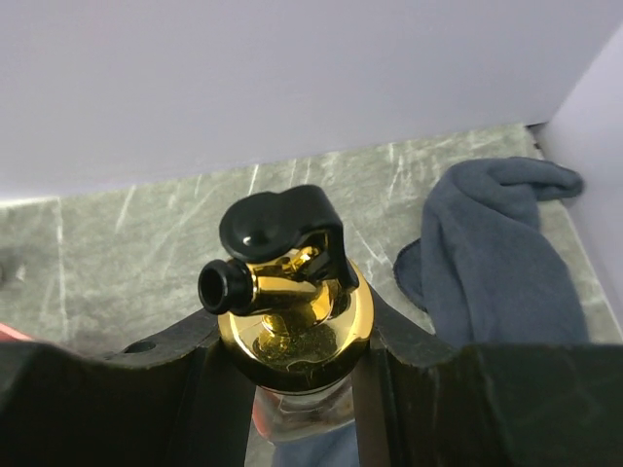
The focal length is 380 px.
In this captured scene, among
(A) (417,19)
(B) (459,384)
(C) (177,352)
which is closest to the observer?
(B) (459,384)

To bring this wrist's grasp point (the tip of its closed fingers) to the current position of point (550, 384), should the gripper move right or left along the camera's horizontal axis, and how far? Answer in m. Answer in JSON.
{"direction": "right", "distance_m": 0.024}

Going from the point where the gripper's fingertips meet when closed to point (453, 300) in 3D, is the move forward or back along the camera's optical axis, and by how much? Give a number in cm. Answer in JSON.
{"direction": "forward", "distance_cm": 20.5}

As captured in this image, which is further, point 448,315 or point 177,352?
point 448,315

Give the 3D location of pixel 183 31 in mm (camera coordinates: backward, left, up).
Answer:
(-292, 104, 154)

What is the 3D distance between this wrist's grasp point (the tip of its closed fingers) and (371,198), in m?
0.293

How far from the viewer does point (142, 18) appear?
0.278 metres

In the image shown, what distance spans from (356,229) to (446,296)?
11.7 cm

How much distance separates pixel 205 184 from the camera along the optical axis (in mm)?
451

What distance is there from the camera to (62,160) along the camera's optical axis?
40.7 centimetres

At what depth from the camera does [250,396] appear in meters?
0.116

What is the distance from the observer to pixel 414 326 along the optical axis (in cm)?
9.0

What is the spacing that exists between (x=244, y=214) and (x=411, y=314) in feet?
1.063

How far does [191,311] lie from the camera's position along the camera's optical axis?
392mm

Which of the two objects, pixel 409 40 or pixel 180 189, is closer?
pixel 409 40

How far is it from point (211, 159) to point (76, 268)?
7.54 inches

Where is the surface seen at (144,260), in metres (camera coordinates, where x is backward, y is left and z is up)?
(-0.417, 0.191, -0.031)

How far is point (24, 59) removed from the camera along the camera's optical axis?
0.296 meters

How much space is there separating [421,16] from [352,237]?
215mm

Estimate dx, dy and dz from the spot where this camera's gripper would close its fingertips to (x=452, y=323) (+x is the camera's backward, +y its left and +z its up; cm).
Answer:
(-19.8, -12.6, -6.5)

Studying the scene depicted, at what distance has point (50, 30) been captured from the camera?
277mm

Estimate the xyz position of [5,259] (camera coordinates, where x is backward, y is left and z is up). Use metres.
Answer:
(-0.428, 0.355, -0.031)

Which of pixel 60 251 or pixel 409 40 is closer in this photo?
pixel 409 40

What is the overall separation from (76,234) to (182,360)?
0.449 metres

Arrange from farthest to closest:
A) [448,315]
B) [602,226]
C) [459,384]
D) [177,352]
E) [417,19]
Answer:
[602,226] → [448,315] → [417,19] → [177,352] → [459,384]

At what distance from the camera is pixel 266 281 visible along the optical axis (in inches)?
3.37

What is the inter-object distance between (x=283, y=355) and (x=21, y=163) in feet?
1.484
